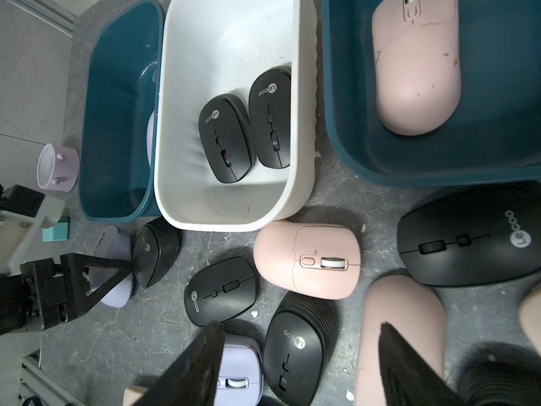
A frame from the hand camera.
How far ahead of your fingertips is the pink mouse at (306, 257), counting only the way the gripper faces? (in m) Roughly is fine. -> roughly 0.09 m
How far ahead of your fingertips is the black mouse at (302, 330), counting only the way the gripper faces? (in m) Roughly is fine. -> roughly 0.06 m
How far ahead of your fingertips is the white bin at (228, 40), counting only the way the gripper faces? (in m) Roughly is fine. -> roughly 0.27 m
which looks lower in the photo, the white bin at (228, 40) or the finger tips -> the finger tips
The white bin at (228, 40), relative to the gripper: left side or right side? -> left
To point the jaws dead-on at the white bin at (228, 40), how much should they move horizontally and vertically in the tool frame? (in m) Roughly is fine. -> 0.09 m left / 0.13 m up
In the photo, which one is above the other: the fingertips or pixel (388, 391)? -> the fingertips
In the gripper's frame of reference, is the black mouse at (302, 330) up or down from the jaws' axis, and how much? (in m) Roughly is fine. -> 0.08 m down
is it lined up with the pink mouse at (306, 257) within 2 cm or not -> nope
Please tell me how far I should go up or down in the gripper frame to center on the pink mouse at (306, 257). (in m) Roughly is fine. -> 0.03 m down
